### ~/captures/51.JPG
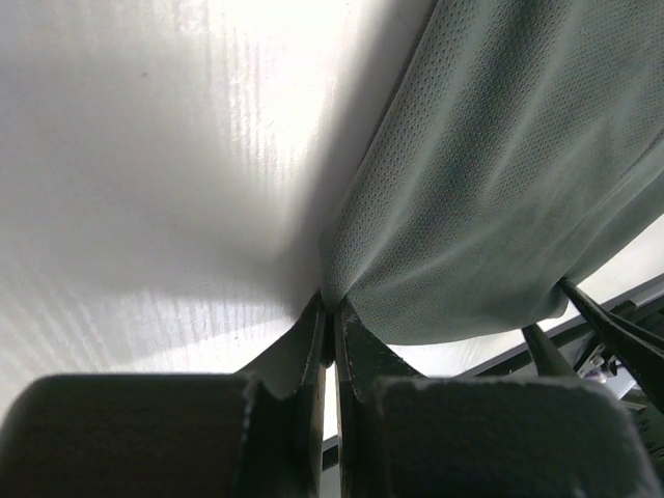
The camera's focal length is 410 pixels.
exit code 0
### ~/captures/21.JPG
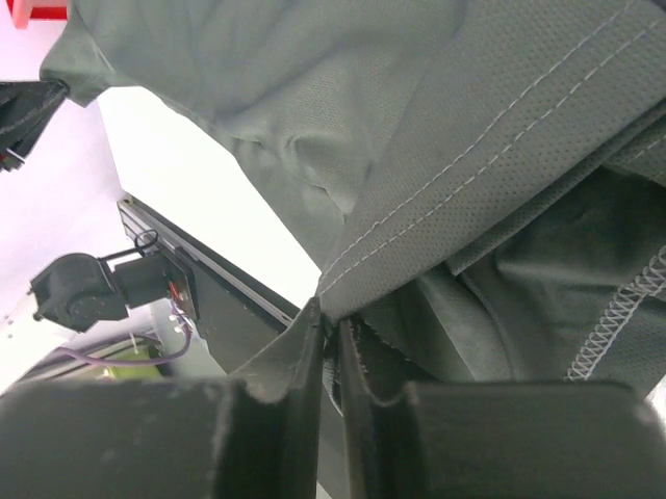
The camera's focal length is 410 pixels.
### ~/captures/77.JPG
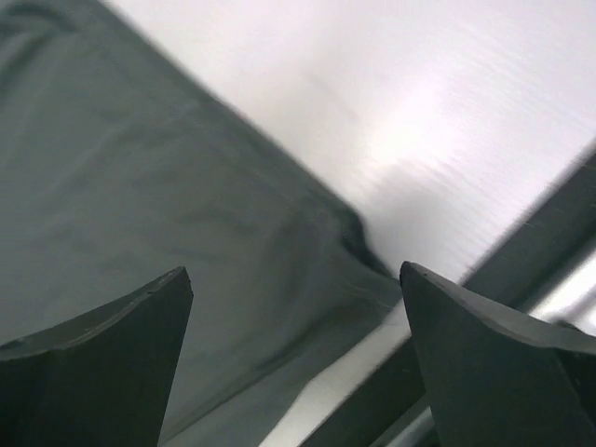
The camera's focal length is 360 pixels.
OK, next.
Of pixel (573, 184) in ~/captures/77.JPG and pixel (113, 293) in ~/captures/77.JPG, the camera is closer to pixel (573, 184) in ~/captures/77.JPG.
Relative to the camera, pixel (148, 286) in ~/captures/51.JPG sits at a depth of 111 millimetres.
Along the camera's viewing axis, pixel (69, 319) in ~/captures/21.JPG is 471 millimetres out.
